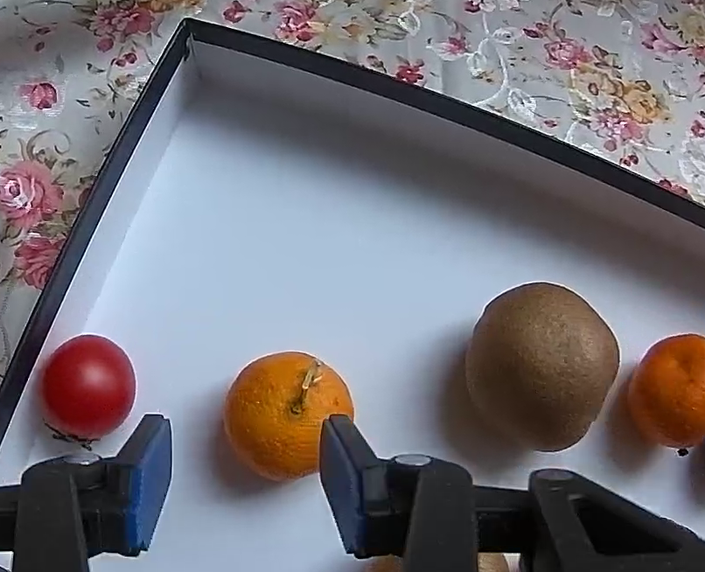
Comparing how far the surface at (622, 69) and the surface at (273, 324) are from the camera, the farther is the surface at (622, 69).
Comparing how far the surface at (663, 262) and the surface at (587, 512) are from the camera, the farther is the surface at (663, 262).
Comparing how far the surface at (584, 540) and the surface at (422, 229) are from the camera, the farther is the surface at (422, 229).
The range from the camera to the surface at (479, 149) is 24.5 centimeters.
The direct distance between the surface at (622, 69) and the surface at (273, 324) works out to 22.2 centimeters.
